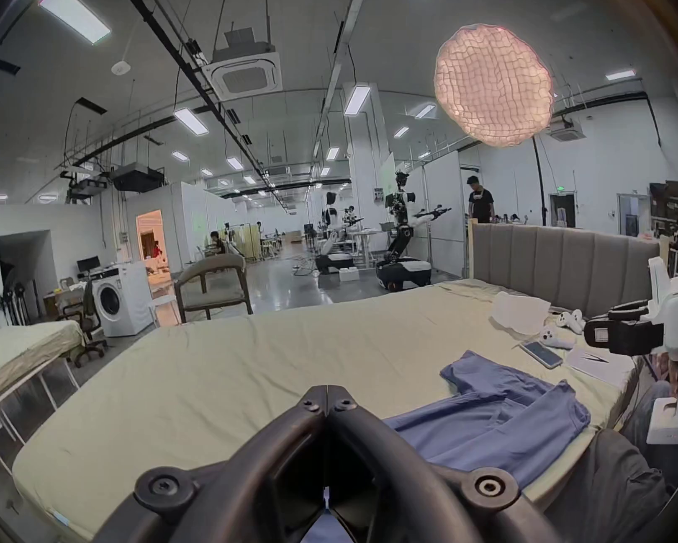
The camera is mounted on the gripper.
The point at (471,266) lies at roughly 55.0 inches from the camera.
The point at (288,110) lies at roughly 250.0 inches from the camera.
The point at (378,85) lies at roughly 223.7 inches from the camera.
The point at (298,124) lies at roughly 278.4 inches from the camera.
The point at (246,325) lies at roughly 40.6 inches from the camera.
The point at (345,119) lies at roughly 238.9 inches from the camera.
